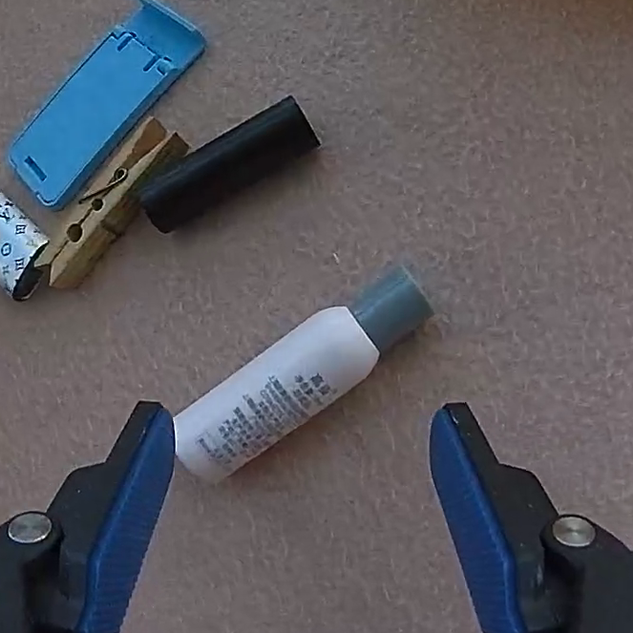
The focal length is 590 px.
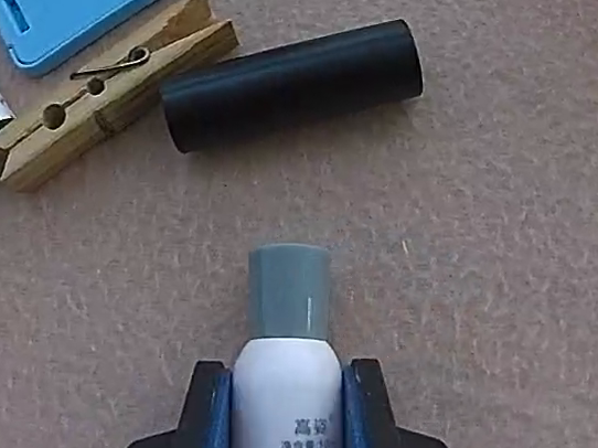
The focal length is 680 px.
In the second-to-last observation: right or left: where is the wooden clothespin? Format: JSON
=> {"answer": "left"}
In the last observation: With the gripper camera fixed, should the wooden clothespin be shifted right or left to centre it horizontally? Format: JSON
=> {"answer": "right"}
